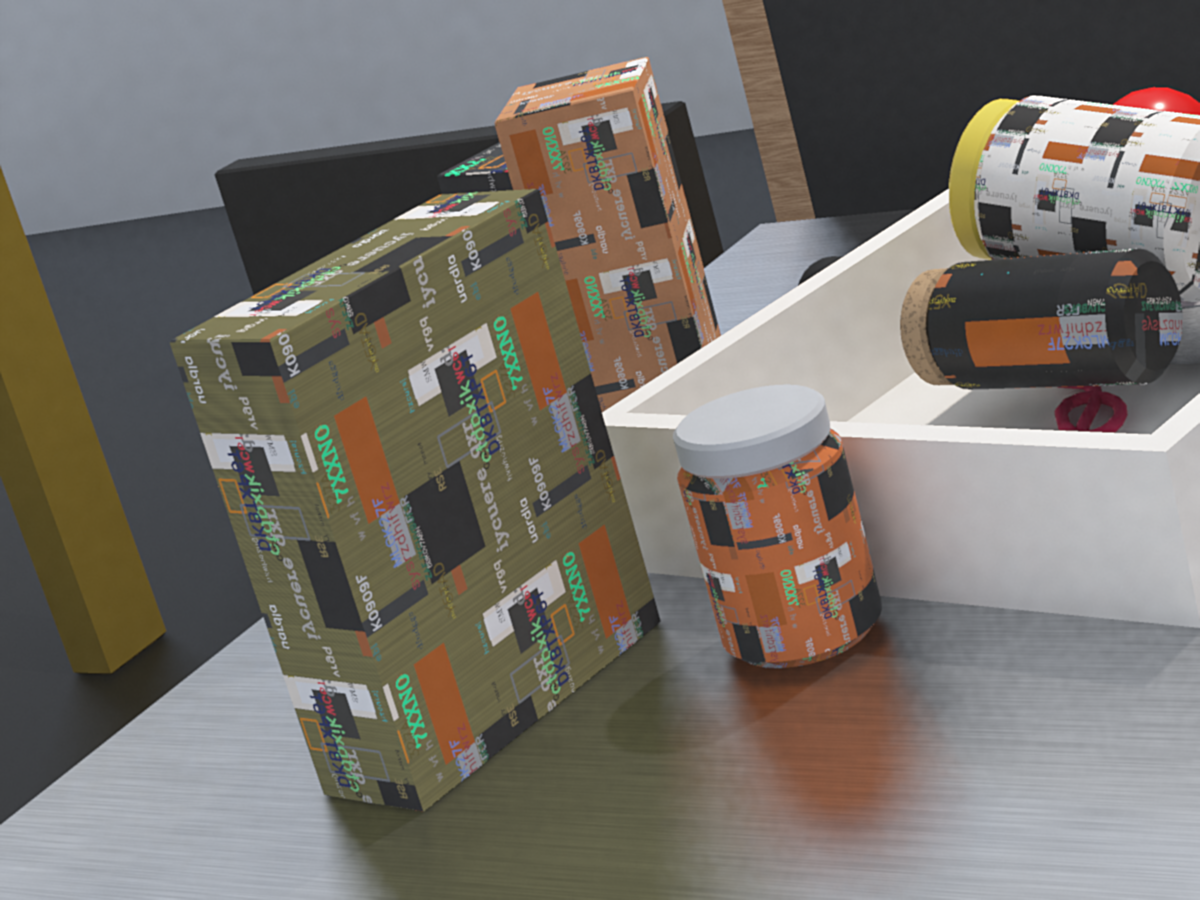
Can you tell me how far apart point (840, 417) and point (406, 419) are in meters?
0.344

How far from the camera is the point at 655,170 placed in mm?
1202

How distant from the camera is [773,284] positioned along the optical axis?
1.519 m

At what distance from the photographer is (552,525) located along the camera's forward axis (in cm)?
103.6

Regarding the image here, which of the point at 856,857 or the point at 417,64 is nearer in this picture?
the point at 856,857

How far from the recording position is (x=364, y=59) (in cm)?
498.7

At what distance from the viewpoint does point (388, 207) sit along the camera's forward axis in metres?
3.403

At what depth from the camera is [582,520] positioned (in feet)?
3.448

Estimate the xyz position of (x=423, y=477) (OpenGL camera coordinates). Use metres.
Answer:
(-0.070, -0.011, -0.978)

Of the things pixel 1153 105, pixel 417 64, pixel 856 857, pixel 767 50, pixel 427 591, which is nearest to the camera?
pixel 856 857

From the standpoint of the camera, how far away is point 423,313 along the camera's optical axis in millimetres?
976

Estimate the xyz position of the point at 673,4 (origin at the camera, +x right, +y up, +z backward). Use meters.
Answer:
(0.138, 0.836, -4.646)

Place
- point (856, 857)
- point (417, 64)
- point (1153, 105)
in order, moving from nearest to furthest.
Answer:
point (856, 857) < point (1153, 105) < point (417, 64)

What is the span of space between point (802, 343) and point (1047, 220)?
139 mm

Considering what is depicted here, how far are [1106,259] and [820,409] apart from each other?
19.3 cm

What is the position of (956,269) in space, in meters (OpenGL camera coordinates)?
(0.168, 0.085, -1.170)

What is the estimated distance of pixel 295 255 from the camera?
11.566 ft

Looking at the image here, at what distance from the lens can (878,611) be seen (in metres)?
1.025

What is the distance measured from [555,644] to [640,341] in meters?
0.238

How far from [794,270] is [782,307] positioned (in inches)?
12.58

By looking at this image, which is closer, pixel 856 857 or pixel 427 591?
pixel 856 857

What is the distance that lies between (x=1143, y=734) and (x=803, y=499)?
0.561 feet

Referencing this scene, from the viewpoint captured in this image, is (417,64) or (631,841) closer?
(631,841)
